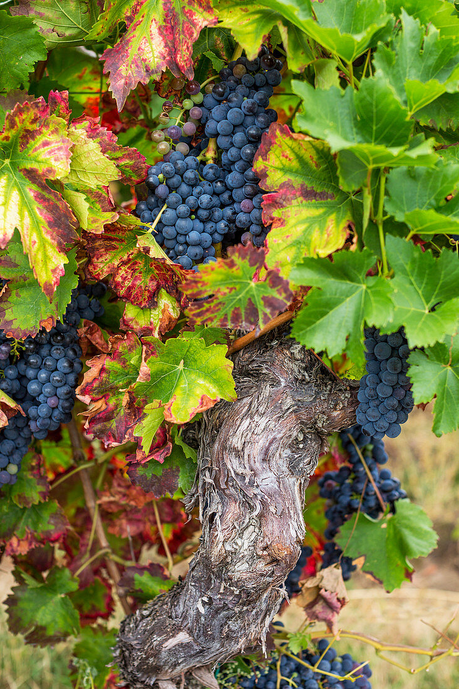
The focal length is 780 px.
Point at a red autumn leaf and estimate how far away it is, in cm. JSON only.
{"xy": [112, 391], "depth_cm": 73.6}
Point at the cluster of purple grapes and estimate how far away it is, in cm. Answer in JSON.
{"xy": [211, 186], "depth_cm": 72.3}
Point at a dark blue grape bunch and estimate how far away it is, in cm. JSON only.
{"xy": [242, 136], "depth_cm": 70.3}
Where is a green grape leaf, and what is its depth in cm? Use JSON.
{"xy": [300, 198], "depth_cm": 66.0}
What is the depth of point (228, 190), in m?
0.726
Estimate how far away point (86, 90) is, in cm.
89.3
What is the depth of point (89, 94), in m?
0.901
